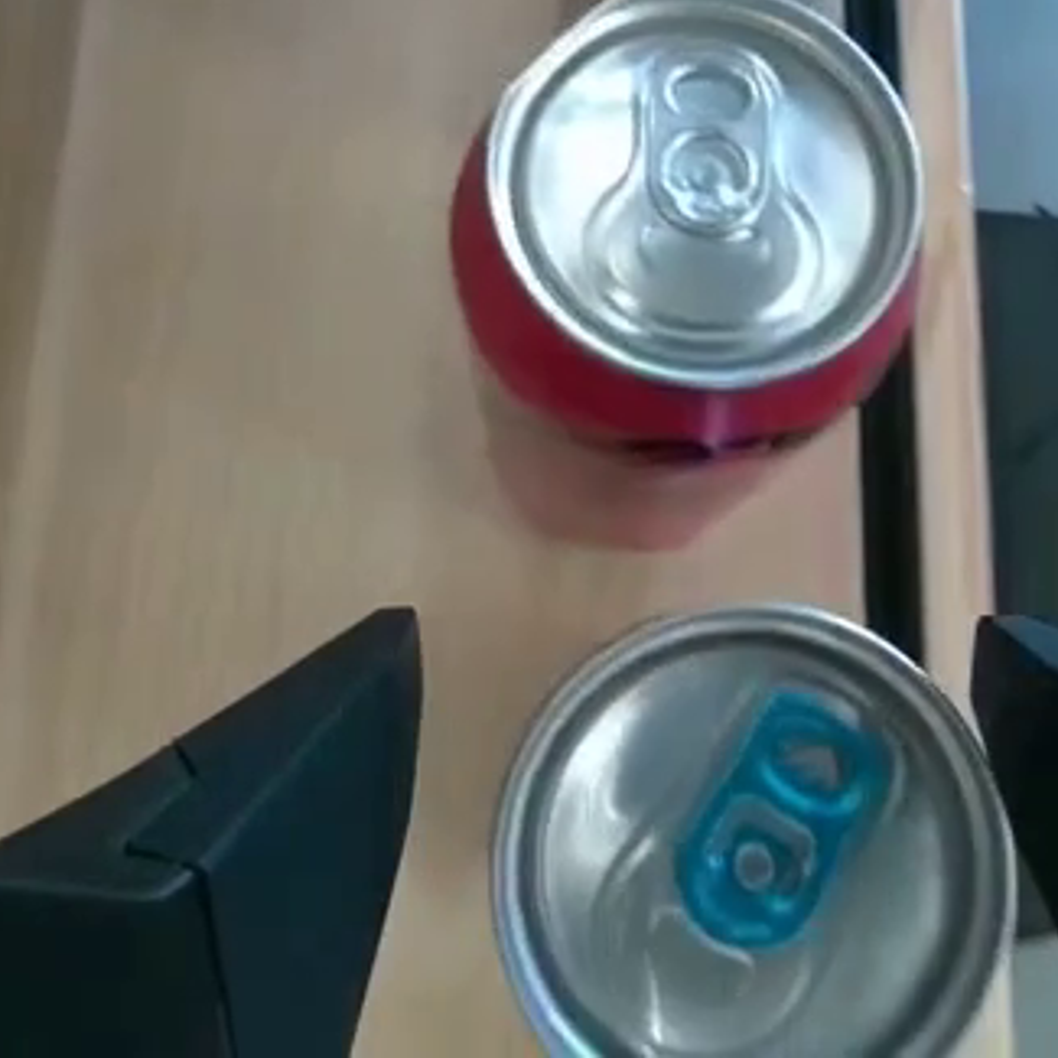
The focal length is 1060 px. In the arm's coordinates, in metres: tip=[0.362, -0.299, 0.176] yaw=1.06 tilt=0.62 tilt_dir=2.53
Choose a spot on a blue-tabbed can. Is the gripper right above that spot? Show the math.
Blue-tabbed can: pixel (750, 841)
Spot straight below the gripper: (721, 655)
Error right in the image: about 0.003 m
Error up in the image: about -0.018 m
Image right, in the arm's axes = (cos(yaw), sin(yaw)) = (cos(1.06), sin(1.06)) = (0.489, 0.872)
Image up, in the arm's axes = (-sin(yaw), cos(yaw)) = (-0.872, 0.489)
Move = error right * image right + error up * image up = 0.003 * (0.489, 0.872) + (-0.018) * (-0.872, 0.489) = (0.017, -0.006) m
Goal = tip + move = (0.362, -0.299) + (0.017, -0.006) = (0.379, -0.305) m
Length of the move = sqrt(0.017^2 + (-0.006)^2) = 0.018 m
Lined up (within 0.02 m)? 0.018 < 0.02, so yes
